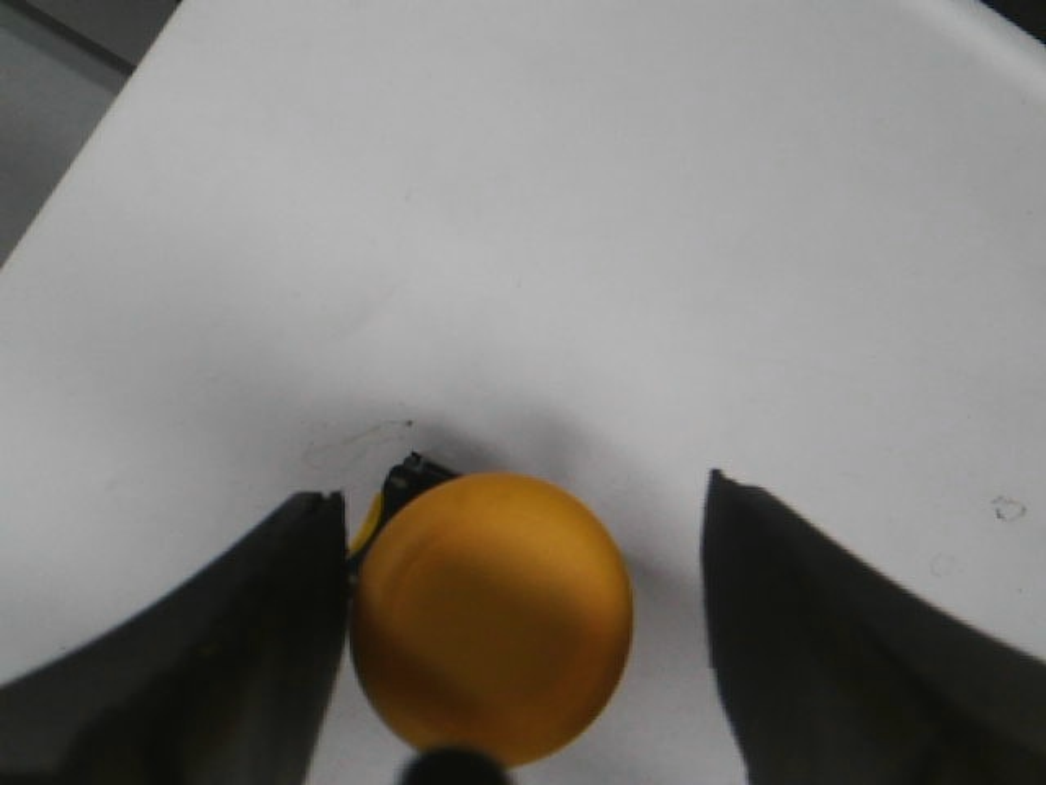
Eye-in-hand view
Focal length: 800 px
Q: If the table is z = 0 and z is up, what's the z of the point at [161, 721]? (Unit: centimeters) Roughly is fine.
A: Approx. 11 centimeters.
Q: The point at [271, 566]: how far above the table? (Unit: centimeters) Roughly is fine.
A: Approx. 9 centimeters.
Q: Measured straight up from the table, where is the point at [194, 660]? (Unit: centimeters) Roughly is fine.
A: Approx. 11 centimeters.
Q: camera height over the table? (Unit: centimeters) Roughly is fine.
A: Approx. 18 centimeters.
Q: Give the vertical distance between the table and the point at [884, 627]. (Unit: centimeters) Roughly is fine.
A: Approx. 11 centimeters.
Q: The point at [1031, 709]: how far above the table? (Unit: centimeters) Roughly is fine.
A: Approx. 13 centimeters.
